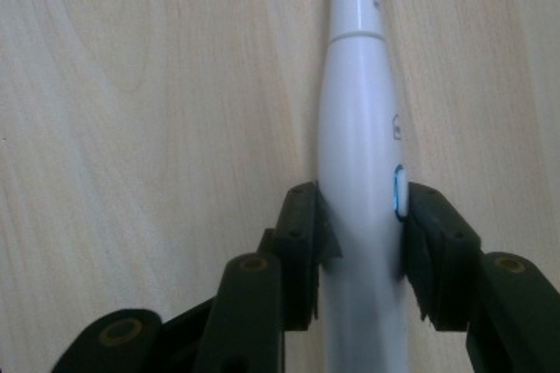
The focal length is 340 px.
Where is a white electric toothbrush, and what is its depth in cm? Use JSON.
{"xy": [363, 182], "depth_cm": 8.4}
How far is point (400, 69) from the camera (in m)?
0.11
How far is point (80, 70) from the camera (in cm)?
10.5
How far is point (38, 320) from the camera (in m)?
0.11
